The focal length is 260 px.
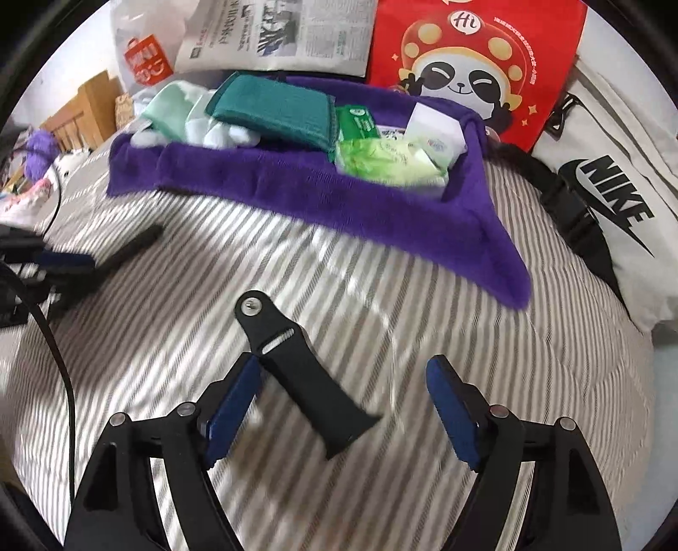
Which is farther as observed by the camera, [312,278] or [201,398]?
[312,278]

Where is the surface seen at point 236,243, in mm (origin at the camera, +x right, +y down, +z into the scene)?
(-68, -28, 154)

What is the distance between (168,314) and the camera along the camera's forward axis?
12.6 cm

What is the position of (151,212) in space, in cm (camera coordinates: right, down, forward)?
(-16.0, -6.3, 16.7)

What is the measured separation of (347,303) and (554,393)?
14.7 centimetres

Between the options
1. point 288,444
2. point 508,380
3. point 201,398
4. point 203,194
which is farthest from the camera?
point 203,194

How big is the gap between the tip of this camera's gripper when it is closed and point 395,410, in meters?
0.036

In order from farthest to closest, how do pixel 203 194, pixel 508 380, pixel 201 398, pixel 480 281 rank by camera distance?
pixel 203 194
pixel 480 281
pixel 508 380
pixel 201 398

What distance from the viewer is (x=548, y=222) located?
0.204 m

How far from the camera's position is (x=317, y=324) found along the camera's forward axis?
0.431ft

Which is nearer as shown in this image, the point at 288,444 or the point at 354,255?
the point at 288,444

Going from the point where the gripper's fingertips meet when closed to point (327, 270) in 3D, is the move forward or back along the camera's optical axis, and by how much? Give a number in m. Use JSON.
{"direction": "forward", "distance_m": 0.020}

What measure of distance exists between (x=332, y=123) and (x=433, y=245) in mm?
157

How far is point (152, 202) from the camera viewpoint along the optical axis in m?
0.173

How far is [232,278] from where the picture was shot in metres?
0.141

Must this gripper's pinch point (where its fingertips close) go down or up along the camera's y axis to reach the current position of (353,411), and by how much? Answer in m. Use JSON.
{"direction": "down", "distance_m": 0.020}

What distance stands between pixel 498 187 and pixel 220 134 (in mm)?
273

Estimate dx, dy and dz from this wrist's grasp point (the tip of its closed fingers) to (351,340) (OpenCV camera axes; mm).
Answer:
(2, -10, -1)

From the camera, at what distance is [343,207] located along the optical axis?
0.481ft

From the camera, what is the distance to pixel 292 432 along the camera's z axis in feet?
0.338

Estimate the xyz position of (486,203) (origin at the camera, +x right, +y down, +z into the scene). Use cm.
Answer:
(8.5, -5.1, 13.4)

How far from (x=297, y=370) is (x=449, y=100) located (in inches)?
12.25

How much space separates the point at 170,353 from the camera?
0.114 metres

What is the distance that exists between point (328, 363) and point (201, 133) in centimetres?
23.1

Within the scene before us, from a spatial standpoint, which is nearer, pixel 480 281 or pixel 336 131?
pixel 480 281

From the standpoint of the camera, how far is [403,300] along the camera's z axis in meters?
0.142

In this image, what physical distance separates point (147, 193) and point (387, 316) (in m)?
0.234
